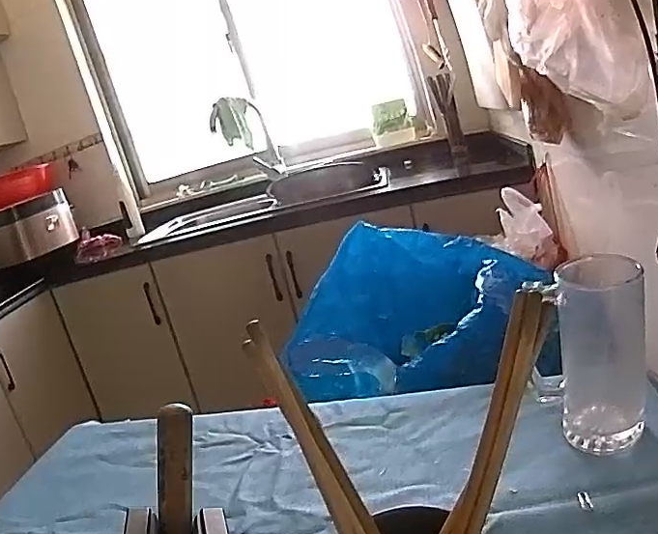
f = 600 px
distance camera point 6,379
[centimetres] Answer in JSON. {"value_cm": 137.9}
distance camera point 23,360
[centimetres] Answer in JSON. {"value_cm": 147.5}
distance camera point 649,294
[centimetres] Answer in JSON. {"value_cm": 77.6}
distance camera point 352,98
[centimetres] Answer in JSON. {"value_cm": 205.8}
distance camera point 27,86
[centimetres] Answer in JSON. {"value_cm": 203.8}
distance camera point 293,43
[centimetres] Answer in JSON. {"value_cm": 202.4}
